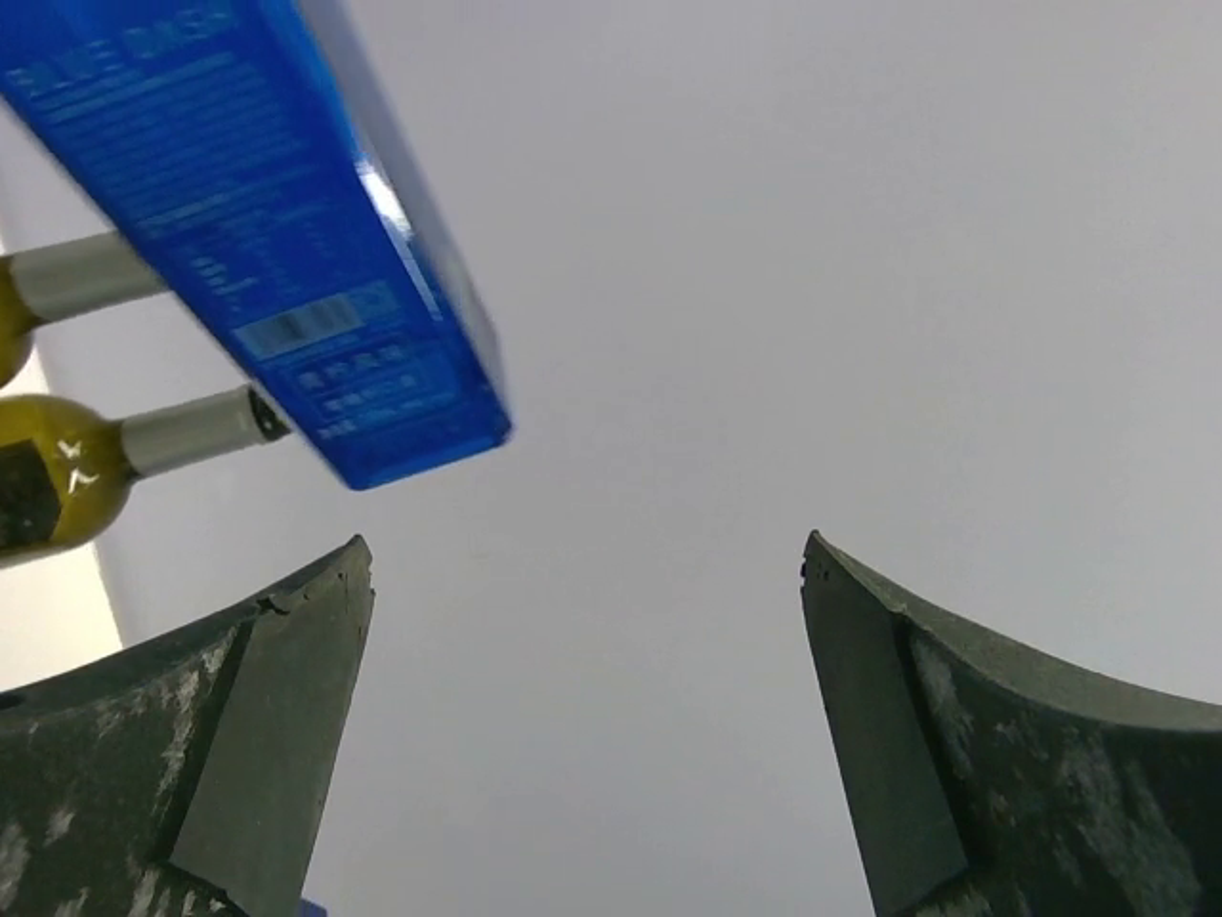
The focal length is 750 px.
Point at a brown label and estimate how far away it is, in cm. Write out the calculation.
Location: (31, 507)
Opposite edges: (30, 442), (30, 545)
Size in pixels = 545 - 442 = 103 px
Physical size: about 4.5 cm
Distance = focal length * physical size / size in pixels = 750 * 4.5 / 103 = 32.8 cm
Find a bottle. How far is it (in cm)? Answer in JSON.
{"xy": [73, 463], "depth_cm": 32.1}
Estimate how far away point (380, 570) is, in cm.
68.0
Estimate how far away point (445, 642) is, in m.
0.685
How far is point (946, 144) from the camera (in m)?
0.726
